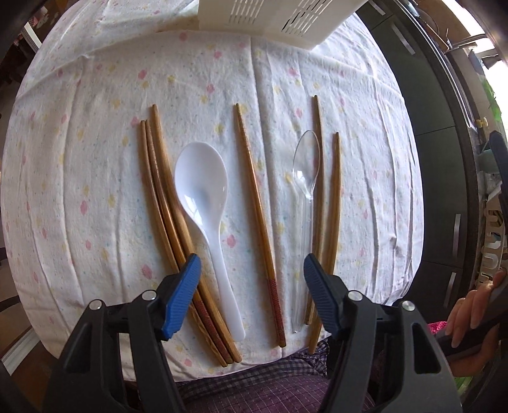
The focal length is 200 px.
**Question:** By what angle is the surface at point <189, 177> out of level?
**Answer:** 3°

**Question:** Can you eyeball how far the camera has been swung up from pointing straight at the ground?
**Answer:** 17°

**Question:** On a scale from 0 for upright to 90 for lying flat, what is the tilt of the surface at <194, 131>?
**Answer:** 90°

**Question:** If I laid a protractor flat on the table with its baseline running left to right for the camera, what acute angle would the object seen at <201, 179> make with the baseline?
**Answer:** 84°

